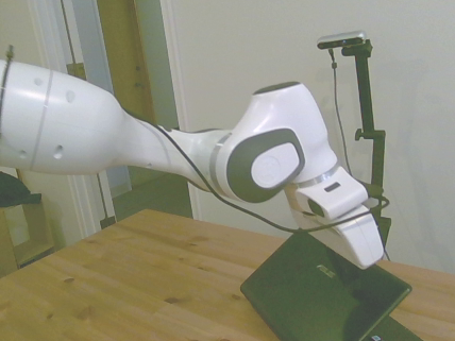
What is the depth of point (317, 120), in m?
0.560
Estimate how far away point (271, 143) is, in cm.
51.9
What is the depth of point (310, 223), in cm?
66.2
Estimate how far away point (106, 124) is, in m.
0.436
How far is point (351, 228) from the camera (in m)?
0.536
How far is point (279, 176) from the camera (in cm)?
52.5
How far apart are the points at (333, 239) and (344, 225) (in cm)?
7.2
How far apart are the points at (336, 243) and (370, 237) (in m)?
0.067
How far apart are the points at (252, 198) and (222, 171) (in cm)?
5.1
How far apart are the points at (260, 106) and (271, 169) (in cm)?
8.9
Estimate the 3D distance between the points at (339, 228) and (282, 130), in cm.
14.8
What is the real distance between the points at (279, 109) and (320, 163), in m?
0.096
